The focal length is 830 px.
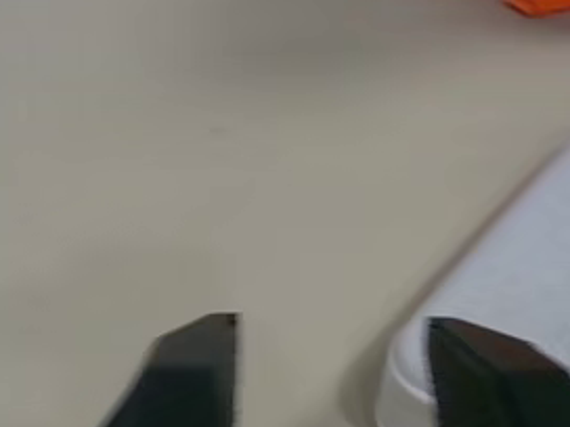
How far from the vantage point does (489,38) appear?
0.407 meters

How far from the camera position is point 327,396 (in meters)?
0.206

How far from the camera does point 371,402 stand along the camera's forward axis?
0.206 m

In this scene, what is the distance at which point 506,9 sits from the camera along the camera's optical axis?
1.435 ft

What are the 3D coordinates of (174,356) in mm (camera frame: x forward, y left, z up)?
(79, 11, -14)

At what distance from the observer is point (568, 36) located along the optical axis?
41.4 centimetres

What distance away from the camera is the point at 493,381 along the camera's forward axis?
76 millimetres

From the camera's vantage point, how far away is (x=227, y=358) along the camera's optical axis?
0.078m

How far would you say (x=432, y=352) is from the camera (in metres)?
0.095

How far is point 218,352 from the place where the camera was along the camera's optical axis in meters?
0.080

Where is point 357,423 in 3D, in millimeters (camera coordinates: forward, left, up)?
(199, -18, -52)
